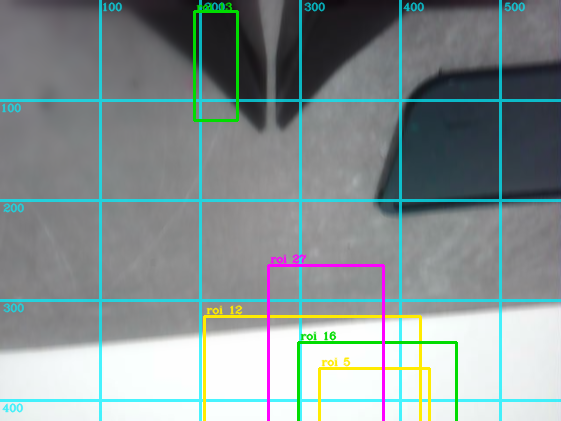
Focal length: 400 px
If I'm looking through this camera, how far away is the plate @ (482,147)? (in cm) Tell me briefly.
From the lens, the plate @ (482,147) is about 32.6 cm away.
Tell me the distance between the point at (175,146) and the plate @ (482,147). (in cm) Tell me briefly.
Straight-line distance, the point at (175,146) to the plate @ (482,147): 24.4 cm.
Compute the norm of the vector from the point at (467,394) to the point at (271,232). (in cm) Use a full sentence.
The distance of the point at (467,394) from the point at (271,232) is about 45.1 cm.
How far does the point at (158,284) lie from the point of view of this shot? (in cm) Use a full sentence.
The distance between the lens and the point at (158,284) is 50.7 cm.
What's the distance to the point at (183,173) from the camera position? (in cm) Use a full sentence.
The image puts the point at (183,173) at a depth of 32.7 cm.
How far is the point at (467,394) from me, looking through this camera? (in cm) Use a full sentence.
The distance between the lens and the point at (467,394) is 62.7 cm.
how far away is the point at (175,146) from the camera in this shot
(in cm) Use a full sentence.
The z-distance from the camera to the point at (175,146) is 29.9 cm.
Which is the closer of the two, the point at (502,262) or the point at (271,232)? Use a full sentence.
The nearer to the camera, of the point at (502,262) and the point at (271,232), is the point at (271,232).
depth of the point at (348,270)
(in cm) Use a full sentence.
From where the picture was taken, the point at (348,270) is about 51.6 cm away.
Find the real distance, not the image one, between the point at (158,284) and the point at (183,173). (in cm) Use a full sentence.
The vector from the point at (158,284) to the point at (183,173) has a length of 23.2 cm.
